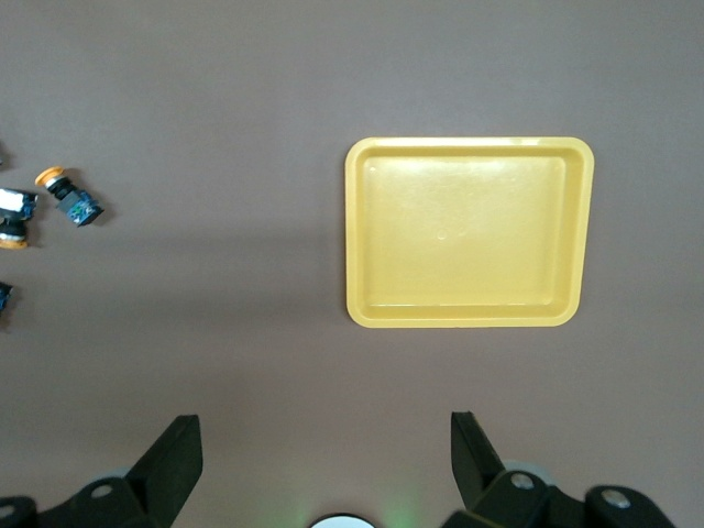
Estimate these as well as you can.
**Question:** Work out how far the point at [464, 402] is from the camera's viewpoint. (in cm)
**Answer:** 66.8

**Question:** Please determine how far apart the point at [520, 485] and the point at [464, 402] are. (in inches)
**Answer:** 23.7

